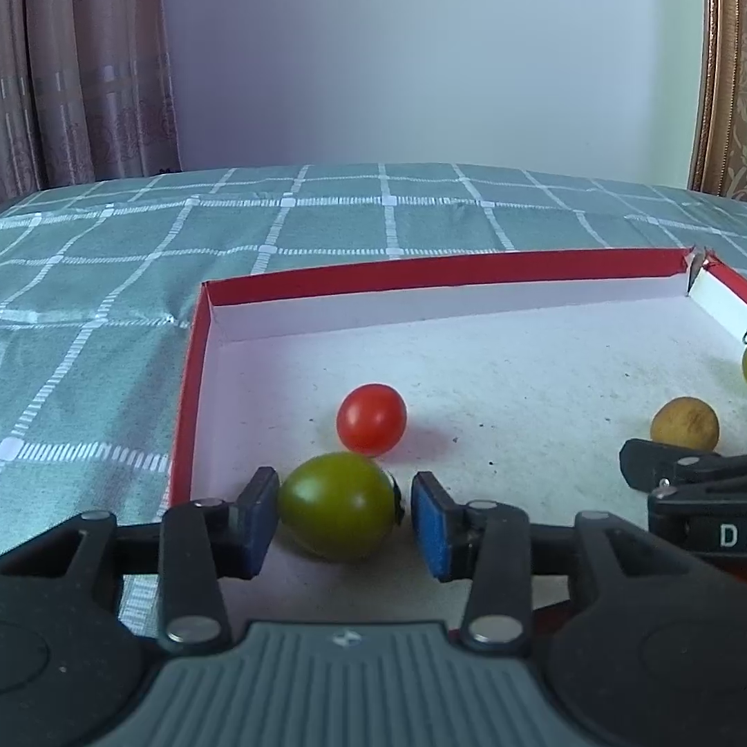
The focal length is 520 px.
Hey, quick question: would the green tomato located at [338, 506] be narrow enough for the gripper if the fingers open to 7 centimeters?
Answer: Yes.
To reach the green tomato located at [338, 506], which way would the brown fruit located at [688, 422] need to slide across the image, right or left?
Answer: left
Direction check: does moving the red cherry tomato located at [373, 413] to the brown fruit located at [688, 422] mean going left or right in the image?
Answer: right
